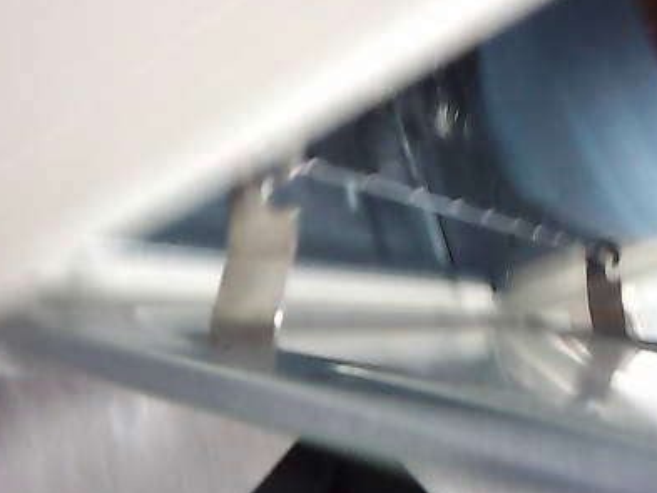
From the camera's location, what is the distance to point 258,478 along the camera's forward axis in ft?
0.88

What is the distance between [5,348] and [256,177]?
62 millimetres

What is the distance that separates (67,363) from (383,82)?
2.81 inches

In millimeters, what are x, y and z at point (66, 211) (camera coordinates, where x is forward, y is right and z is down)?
(118, -40, -5)

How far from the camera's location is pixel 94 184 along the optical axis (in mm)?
115

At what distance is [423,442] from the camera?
0.10m

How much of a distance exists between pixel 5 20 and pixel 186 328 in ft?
0.30

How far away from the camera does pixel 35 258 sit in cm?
12.3

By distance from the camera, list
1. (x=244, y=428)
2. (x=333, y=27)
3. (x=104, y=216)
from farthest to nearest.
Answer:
(x=244, y=428)
(x=104, y=216)
(x=333, y=27)

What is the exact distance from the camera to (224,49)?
103 mm

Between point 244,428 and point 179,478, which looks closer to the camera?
point 179,478

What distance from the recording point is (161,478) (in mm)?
234

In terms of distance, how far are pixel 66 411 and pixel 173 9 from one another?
0.15 metres

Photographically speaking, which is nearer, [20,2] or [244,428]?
[20,2]

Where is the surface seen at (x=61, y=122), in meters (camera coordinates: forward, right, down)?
(0.117, -0.041, -0.019)

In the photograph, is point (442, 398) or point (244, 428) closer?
point (442, 398)

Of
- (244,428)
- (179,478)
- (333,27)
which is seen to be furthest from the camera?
(244,428)

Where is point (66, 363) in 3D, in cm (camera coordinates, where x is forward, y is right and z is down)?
(12.8, -4.4, 2.0)

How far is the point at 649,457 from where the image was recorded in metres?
0.09

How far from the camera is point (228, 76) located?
103 millimetres

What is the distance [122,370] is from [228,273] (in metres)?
0.03

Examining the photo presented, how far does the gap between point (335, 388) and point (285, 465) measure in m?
0.02

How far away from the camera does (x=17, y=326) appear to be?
0.441ft
